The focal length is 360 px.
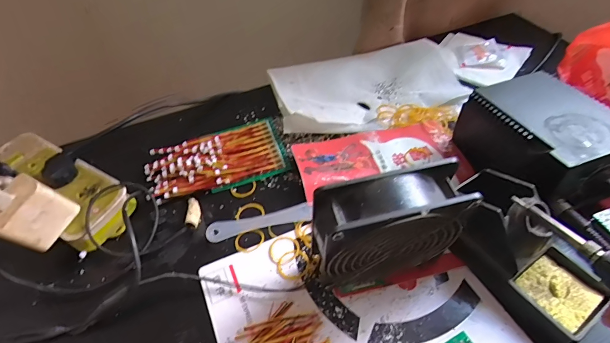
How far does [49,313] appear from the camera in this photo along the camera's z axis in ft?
1.100

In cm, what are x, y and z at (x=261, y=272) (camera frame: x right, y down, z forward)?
(-4.3, 10.0, 35.4)

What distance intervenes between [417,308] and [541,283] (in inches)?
4.44

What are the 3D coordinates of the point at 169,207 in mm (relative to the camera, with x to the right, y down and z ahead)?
(-157, 42, 412)

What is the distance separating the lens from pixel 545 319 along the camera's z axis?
1.000 feet

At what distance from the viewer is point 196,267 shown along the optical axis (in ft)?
1.182

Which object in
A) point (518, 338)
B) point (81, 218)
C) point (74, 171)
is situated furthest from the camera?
point (74, 171)

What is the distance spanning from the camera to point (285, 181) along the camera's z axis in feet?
1.425

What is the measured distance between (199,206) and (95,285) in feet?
0.413

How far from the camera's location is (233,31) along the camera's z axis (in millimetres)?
971

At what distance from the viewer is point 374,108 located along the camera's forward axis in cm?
50.6

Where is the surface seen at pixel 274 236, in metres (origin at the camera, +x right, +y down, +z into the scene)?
(-0.033, 0.070, 0.385)

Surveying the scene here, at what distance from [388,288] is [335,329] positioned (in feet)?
0.214

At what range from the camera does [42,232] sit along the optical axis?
34.0 centimetres

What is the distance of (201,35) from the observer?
3.223ft

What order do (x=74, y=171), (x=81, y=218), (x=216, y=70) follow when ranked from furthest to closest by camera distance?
1. (x=216, y=70)
2. (x=74, y=171)
3. (x=81, y=218)

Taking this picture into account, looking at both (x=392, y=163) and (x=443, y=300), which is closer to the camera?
(x=443, y=300)

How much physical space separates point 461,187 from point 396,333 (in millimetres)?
168

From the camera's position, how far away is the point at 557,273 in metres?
0.326

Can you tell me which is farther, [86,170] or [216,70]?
[216,70]

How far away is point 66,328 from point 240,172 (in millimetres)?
227

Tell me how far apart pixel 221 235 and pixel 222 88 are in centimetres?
75.0

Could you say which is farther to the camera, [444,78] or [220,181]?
[444,78]
